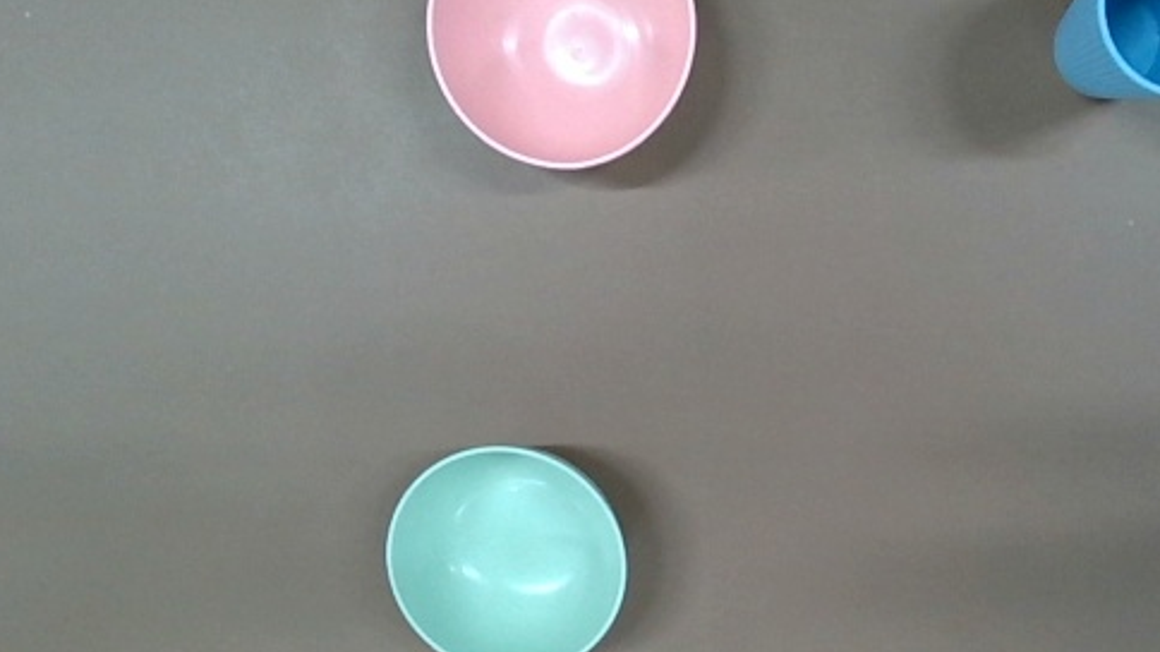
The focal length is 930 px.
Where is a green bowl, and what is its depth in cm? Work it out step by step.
Position in the image: (504, 547)
Edges: (387, 562), (624, 562)
Span in pixels = 624 − 387 = 237 px
Actual span ≈ 13.3 cm
Distance from the camera = focal length × actual span / span in pixels = 930 × 13.3 / 237 = 52.2 cm
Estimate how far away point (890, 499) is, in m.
0.547
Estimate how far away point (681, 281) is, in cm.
53.3
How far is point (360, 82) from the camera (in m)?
0.524
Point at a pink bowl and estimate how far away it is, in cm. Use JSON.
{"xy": [559, 1], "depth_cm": 49.4}
